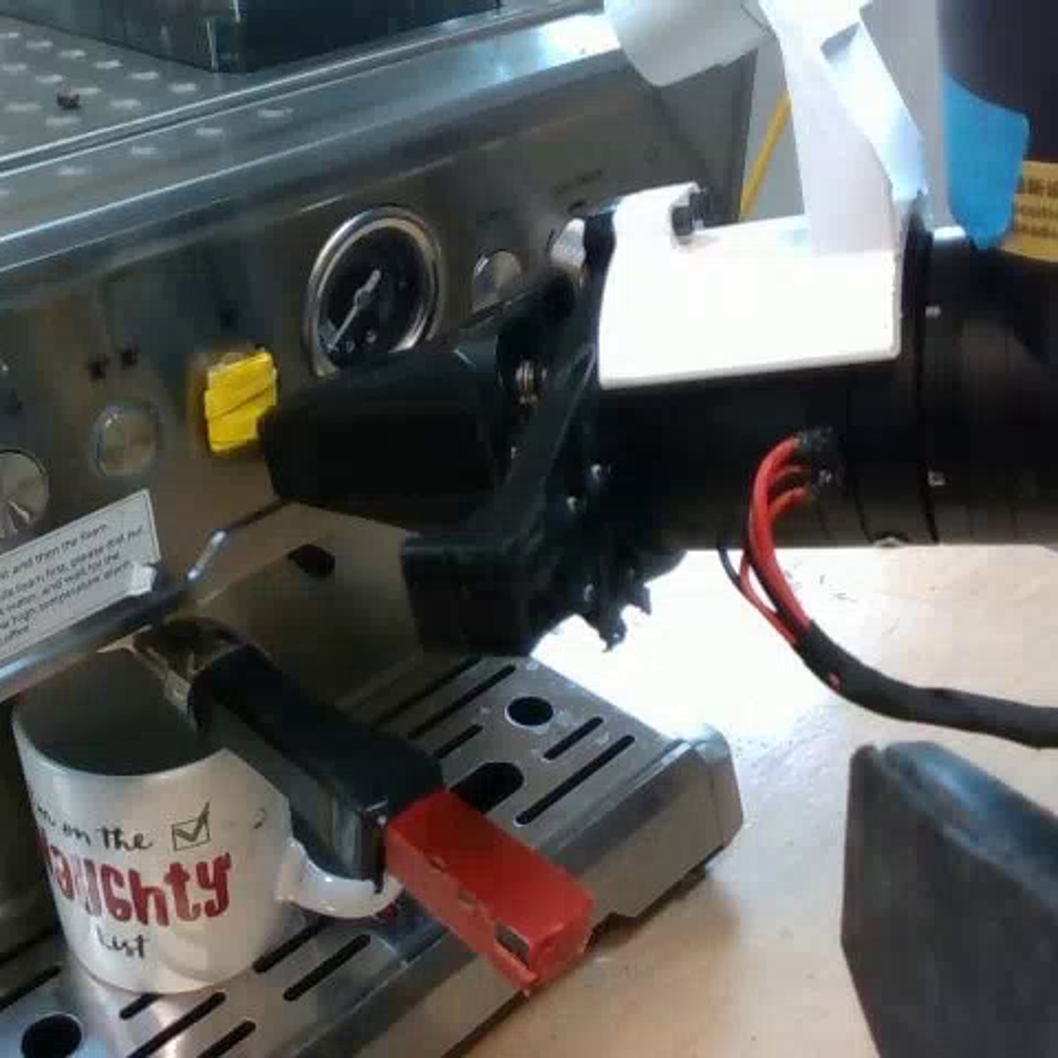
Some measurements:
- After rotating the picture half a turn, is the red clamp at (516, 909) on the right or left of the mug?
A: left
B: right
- A
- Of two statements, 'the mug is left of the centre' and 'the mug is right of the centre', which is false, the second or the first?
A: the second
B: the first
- A
